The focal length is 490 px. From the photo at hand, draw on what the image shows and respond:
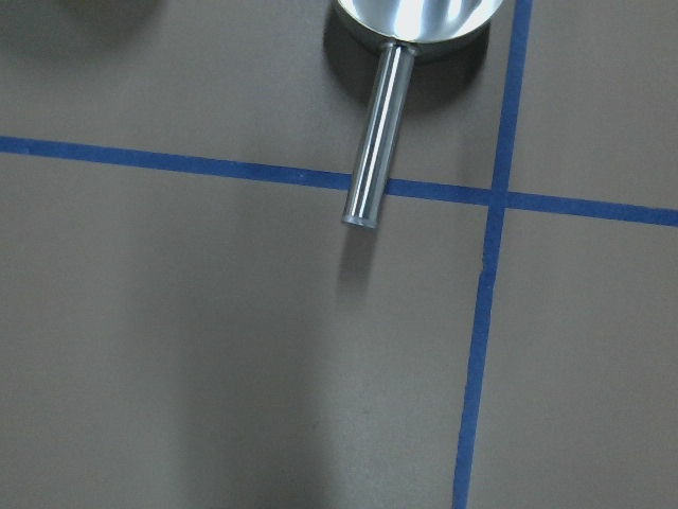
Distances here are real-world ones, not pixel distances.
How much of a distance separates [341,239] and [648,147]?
0.617 feet

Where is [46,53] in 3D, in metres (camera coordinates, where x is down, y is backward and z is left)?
(-0.121, -0.295, 0.178)

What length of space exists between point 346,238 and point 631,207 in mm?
169

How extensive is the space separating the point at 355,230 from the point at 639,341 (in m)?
0.18

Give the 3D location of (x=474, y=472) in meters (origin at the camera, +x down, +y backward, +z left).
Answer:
(0.134, -0.298, -0.081)

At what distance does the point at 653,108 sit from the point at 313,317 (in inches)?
9.25

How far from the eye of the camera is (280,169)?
0.29 m

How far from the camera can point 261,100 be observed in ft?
0.96

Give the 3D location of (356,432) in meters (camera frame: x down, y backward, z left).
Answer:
(0.109, -0.298, -0.010)

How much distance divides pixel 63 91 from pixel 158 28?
7.0 cm

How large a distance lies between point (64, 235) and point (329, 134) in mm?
174

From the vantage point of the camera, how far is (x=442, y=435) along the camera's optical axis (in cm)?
29.6

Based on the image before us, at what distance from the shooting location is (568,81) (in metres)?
0.29

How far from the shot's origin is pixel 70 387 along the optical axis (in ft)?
0.99

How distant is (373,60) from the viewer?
0.29 metres

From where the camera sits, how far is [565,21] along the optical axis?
0.936 feet

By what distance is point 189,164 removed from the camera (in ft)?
0.97

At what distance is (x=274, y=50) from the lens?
29.1 cm
